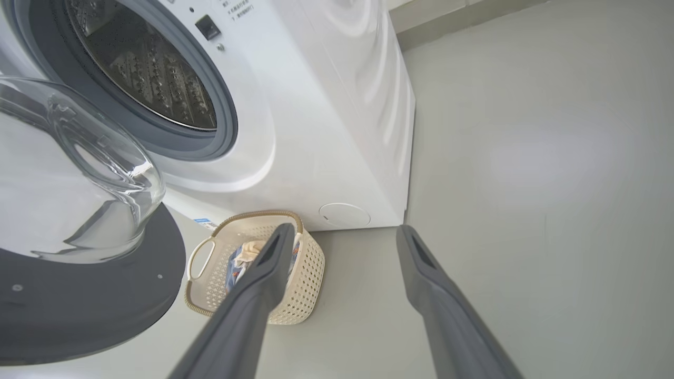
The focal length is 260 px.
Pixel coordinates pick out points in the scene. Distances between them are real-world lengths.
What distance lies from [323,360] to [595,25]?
100.4cm

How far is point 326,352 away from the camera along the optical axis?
1.505ft

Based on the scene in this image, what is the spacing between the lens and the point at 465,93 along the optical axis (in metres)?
0.696

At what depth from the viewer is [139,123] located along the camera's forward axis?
0.481 meters

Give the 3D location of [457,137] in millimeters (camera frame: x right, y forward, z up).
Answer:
(287, 615, 122)

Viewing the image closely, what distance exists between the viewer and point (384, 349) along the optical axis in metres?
0.417

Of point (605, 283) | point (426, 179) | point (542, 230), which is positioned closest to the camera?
point (605, 283)

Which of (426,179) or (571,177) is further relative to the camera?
(426,179)

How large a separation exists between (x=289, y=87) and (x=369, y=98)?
0.165 metres

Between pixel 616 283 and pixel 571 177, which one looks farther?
pixel 571 177

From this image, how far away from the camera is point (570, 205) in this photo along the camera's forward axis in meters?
0.411

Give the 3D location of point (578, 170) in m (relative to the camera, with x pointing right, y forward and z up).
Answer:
(0.419, 0.438, 0.032)

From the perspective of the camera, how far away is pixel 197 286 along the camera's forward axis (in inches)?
22.08

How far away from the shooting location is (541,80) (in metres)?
0.597

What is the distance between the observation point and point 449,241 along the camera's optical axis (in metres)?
0.473

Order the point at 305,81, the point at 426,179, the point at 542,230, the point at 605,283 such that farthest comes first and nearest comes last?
1. the point at 426,179
2. the point at 542,230
3. the point at 605,283
4. the point at 305,81

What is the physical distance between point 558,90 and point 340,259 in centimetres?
60.6

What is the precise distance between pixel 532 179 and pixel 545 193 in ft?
0.123

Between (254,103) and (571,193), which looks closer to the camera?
(254,103)

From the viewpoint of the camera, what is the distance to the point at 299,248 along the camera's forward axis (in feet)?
1.555

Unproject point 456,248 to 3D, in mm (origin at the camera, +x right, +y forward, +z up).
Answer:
(211, 459, -106)

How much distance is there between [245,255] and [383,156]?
1.153 ft

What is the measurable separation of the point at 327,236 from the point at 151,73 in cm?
54.6
